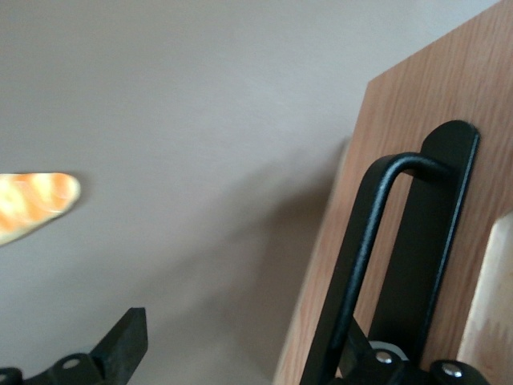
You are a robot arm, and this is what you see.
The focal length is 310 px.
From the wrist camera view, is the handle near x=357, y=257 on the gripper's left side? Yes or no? no
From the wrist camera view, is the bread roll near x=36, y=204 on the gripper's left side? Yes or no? yes
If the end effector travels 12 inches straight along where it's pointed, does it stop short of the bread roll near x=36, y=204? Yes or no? no
